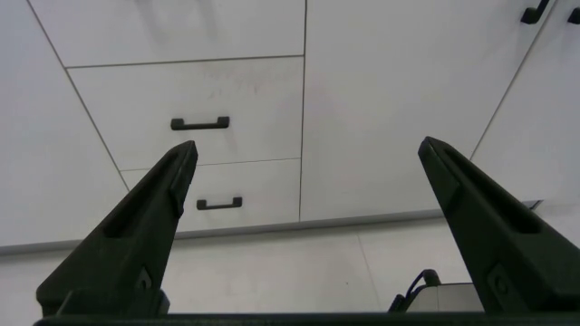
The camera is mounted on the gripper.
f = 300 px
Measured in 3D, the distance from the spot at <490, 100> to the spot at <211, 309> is 29.9 in.
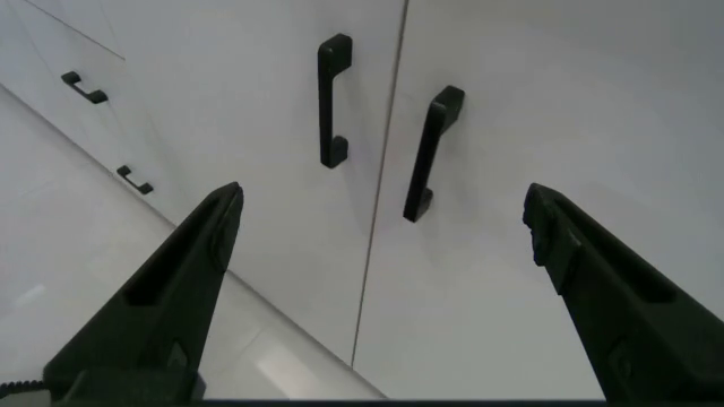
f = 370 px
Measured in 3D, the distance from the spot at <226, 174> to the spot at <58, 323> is 25.4 in.
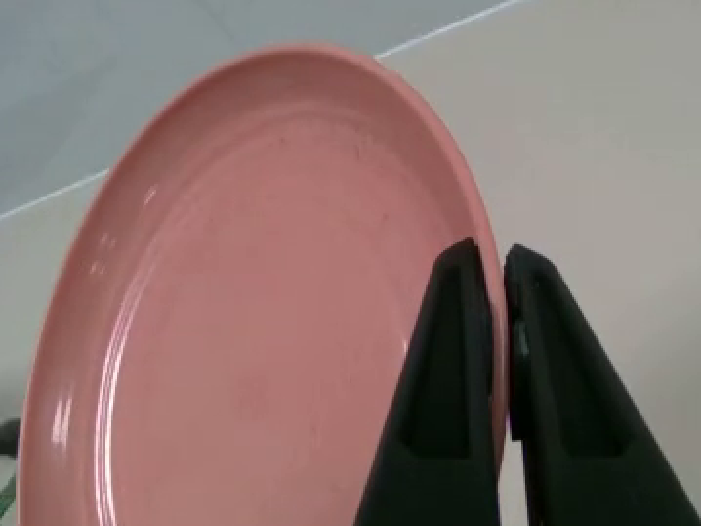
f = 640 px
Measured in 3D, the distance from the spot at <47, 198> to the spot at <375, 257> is 42.4 in.
